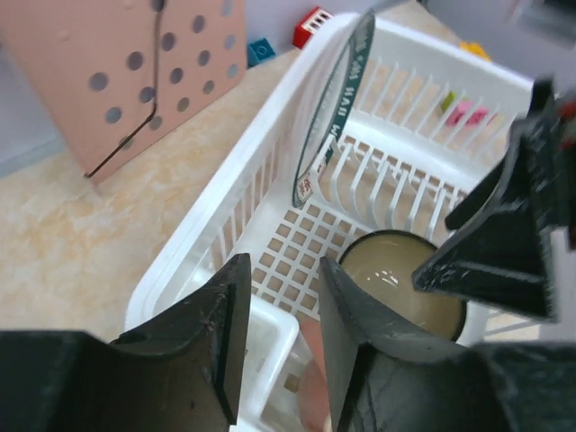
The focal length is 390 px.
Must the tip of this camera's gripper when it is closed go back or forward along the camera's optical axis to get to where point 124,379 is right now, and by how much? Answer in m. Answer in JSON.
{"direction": "back", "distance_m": 0.113}

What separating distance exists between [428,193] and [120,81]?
0.378 meters

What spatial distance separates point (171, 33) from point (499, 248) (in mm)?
369

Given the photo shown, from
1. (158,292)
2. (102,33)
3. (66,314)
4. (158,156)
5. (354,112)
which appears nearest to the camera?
(158,292)

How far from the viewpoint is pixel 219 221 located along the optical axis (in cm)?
31.5

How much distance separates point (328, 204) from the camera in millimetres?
456

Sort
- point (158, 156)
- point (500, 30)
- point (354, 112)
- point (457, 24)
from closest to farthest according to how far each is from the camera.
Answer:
point (158, 156), point (354, 112), point (500, 30), point (457, 24)

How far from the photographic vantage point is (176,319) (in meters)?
0.084

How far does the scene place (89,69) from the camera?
1.157 ft

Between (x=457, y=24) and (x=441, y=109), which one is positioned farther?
(x=457, y=24)

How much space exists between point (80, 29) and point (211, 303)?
0.334m

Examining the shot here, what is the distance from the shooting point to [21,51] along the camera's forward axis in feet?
0.977

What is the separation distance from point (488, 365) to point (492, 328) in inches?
17.53

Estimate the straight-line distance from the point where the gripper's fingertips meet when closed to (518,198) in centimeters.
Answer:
11.9

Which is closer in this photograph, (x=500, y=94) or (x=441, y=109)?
(x=500, y=94)

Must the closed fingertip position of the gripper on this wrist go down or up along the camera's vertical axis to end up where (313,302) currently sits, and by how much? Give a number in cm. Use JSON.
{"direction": "down", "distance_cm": 7.1}

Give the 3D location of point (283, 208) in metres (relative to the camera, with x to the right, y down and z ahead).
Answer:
(-0.006, -0.009, 0.448)

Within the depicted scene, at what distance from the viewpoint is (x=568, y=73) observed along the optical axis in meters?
0.610

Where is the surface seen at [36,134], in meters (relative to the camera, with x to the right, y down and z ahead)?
(-0.286, -0.093, 0.433)

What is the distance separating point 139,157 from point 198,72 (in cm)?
12.5

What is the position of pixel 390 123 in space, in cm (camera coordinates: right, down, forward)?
(13.2, -12.0, 50.6)

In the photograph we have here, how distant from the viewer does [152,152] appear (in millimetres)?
474

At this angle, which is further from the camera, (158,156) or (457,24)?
(457,24)

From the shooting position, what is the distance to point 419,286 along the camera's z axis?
0.798 feet

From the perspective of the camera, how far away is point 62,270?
1.305ft

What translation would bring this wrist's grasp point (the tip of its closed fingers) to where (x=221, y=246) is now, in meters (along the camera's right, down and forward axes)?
(-0.058, 0.008, 0.202)

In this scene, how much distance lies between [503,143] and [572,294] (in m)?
0.211
